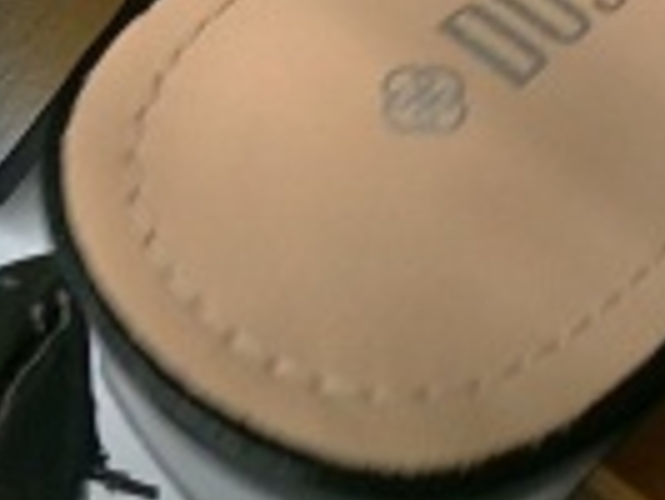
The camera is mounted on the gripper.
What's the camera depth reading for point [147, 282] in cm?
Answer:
7.5 centimeters
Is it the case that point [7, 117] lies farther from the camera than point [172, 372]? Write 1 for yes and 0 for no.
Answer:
1
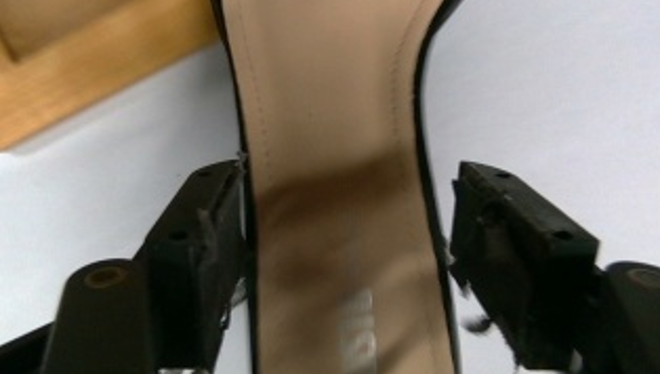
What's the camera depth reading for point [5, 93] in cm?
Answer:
13.6 centimeters
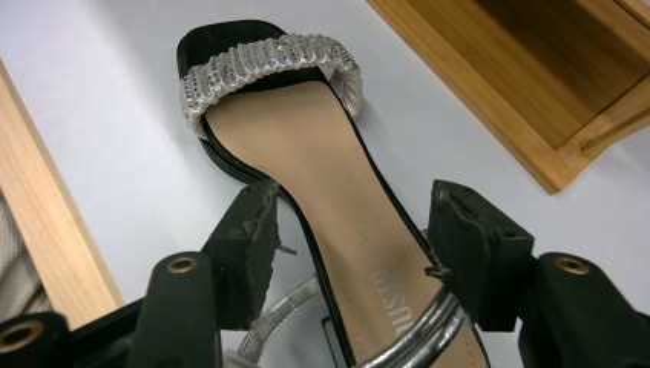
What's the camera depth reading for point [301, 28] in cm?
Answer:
24.3 centimeters
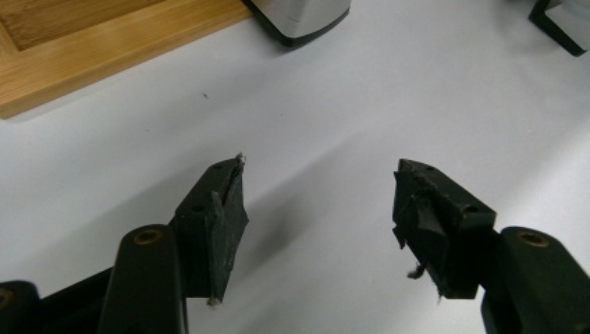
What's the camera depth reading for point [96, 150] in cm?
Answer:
13.4 centimeters
